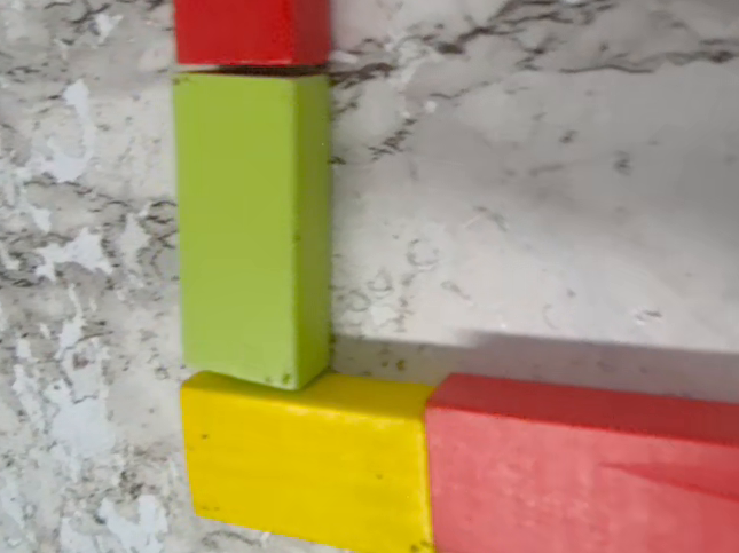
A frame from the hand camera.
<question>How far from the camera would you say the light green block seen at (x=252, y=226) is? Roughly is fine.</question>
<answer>About 6 inches.</answer>
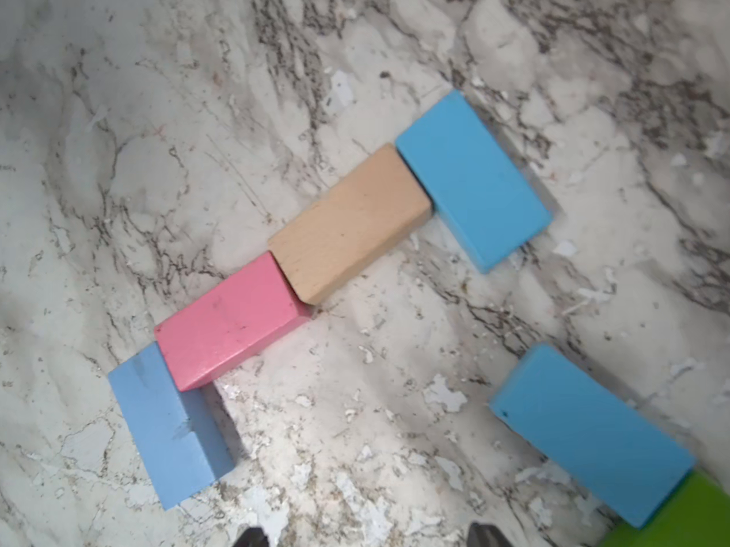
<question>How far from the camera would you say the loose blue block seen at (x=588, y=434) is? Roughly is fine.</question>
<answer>About 5 inches.</answer>
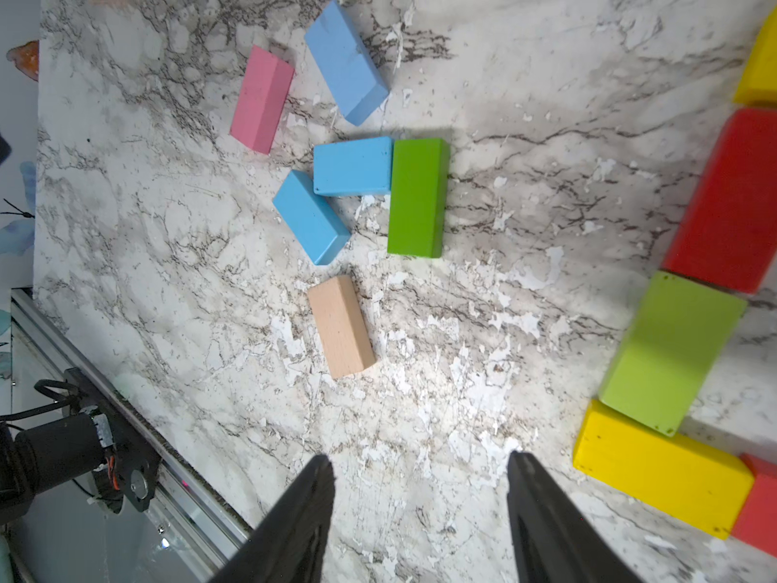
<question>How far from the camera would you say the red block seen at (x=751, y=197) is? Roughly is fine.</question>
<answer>About 5 inches.</answer>
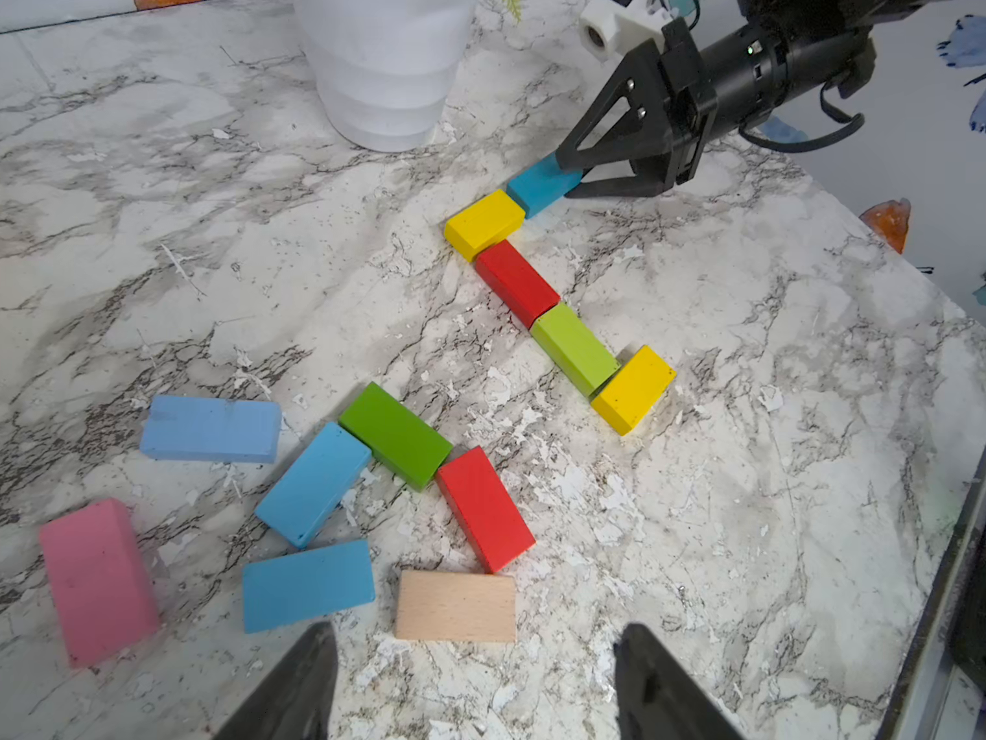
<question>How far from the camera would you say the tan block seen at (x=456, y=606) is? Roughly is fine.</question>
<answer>About 9 inches.</answer>
